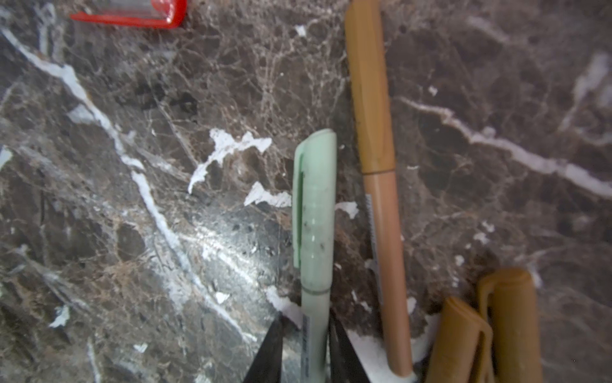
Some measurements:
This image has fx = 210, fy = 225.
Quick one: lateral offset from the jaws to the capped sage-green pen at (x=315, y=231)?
0.004 meters right
